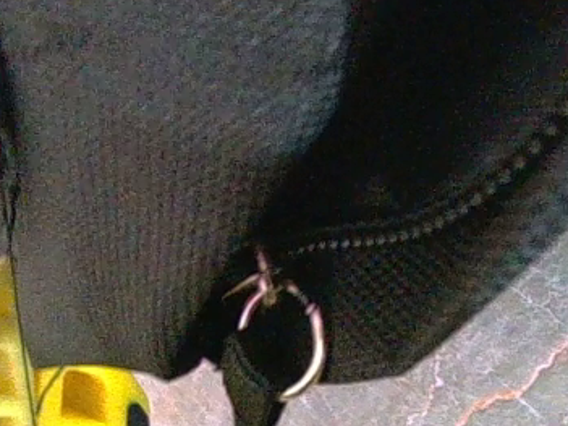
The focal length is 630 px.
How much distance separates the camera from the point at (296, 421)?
298 millimeters
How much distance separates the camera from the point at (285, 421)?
307 millimeters
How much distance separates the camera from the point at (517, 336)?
178 millimeters
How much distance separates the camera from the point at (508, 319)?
178 millimeters
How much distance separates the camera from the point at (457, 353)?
199 millimeters
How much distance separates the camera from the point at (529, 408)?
184 millimeters
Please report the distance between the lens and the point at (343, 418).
265 millimeters
